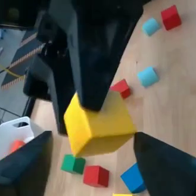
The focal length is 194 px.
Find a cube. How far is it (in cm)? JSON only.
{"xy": [99, 126], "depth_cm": 10.3}
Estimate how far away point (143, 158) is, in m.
0.096
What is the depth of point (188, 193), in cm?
6.4
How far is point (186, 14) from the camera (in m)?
0.384
